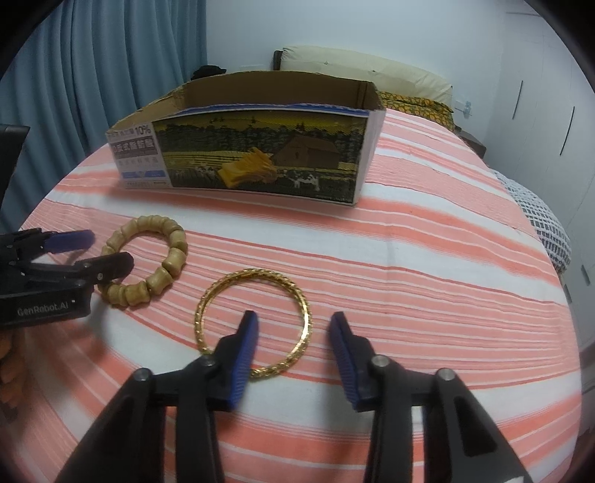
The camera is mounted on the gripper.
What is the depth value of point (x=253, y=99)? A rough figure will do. Approx. 29 cm
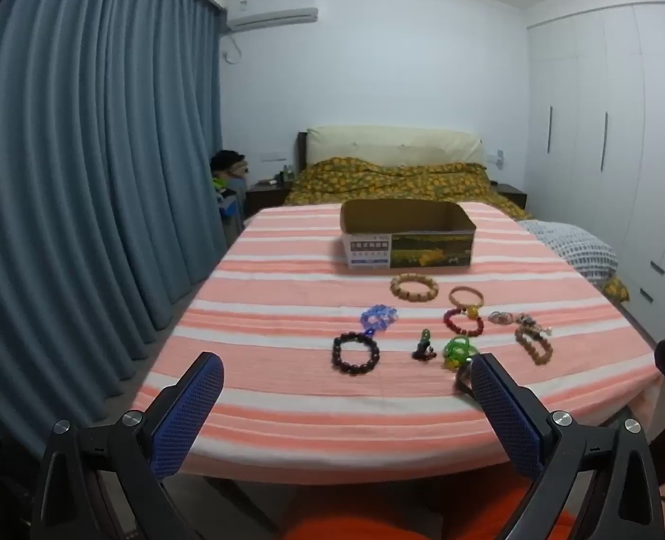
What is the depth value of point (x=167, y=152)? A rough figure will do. Approx. 155 cm
